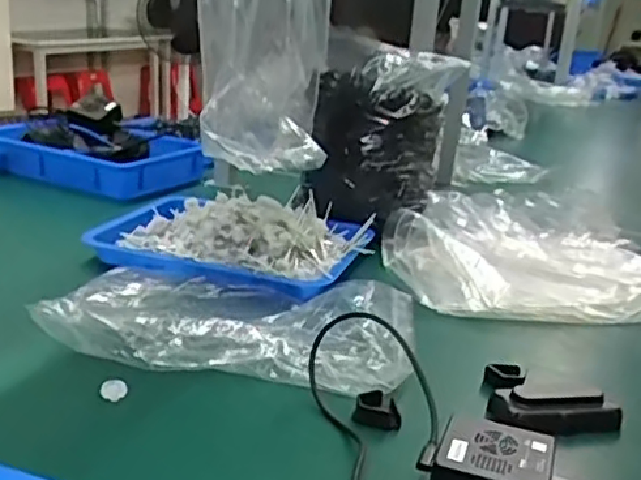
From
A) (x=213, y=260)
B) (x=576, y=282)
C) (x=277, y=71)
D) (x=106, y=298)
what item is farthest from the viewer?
(x=576, y=282)

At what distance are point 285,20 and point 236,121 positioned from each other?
0.406ft

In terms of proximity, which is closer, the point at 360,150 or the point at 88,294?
the point at 88,294

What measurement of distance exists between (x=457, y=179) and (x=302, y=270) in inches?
37.00

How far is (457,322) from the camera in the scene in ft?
2.789

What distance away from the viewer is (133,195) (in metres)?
1.208

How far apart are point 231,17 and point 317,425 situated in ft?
1.066

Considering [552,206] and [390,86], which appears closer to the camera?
[390,86]

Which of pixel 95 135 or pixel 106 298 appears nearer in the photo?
pixel 106 298

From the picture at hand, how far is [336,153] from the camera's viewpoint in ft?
3.558

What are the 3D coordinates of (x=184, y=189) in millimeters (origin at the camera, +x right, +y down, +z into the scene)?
(-224, -83, 1226)

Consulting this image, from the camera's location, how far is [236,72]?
0.547 metres

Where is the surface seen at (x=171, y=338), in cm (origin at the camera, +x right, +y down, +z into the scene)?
(-13.8, 9.1, 68.1)

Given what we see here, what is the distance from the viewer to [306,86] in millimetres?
698

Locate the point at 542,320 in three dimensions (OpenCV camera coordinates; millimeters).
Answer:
(263, 95, 883)

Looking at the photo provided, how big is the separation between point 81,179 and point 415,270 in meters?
0.579

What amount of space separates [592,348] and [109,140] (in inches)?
36.49

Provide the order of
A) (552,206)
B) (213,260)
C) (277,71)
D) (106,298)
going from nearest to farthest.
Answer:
(277,71) → (106,298) → (213,260) → (552,206)

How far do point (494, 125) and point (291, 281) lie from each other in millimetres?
2034

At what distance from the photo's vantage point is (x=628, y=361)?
803 mm

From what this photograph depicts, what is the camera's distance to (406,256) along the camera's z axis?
1.025 metres

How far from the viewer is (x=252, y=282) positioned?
83.5cm

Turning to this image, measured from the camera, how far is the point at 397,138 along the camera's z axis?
3.465 feet
